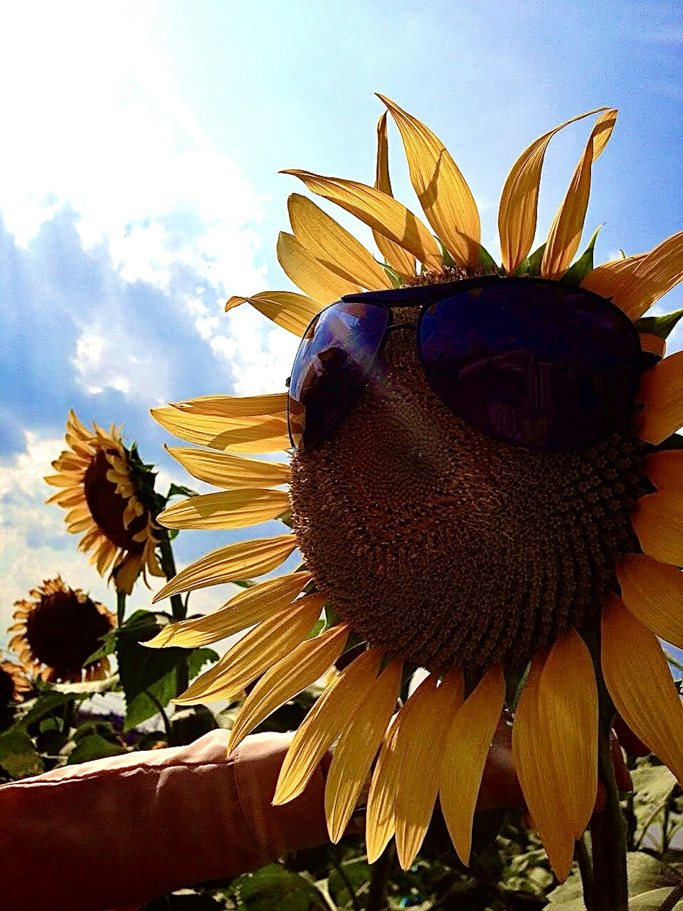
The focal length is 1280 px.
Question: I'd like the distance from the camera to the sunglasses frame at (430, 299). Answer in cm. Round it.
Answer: Approximately 51 cm.

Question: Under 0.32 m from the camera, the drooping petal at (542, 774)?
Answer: No.

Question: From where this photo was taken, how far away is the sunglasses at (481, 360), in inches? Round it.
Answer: Approximately 19 in.

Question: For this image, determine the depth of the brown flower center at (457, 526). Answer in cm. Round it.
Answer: Approximately 49 cm.

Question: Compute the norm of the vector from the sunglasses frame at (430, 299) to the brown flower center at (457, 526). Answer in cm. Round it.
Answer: Approximately 9 cm.

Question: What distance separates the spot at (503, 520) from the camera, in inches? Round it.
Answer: Approximately 19 in.

